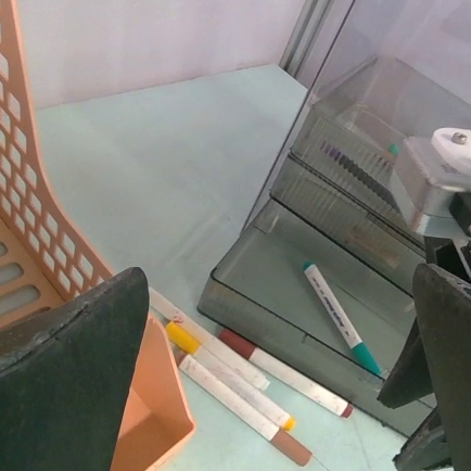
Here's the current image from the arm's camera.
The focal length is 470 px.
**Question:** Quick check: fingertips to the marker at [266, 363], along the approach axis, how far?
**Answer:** 69 mm.

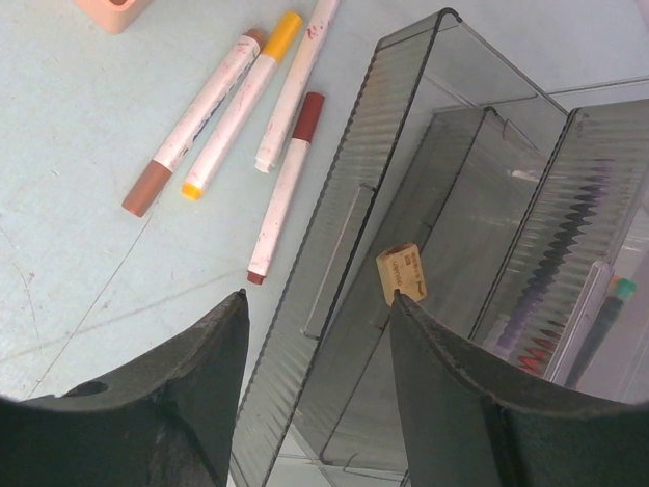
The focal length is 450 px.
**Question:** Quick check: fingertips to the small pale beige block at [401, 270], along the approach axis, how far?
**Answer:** 66 mm.

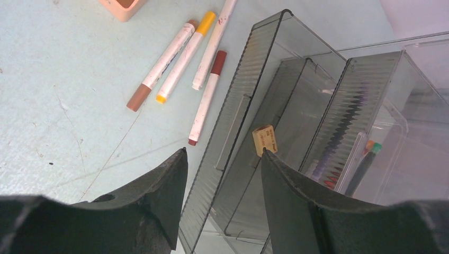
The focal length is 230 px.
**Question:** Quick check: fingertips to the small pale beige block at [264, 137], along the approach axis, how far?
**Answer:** 70 mm.

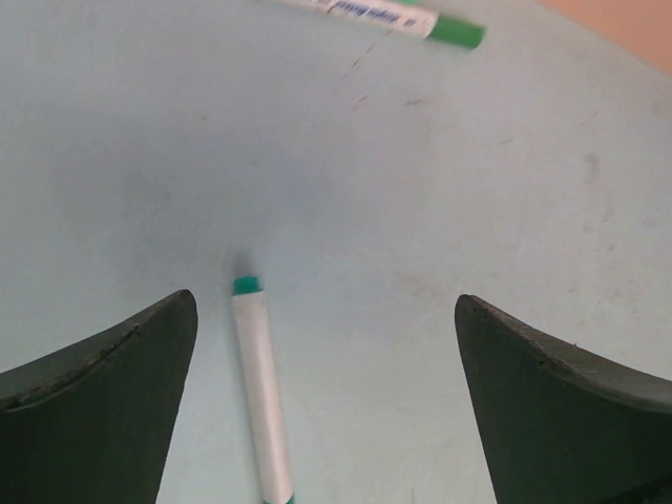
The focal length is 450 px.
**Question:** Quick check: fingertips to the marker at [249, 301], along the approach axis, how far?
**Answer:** 23 mm.

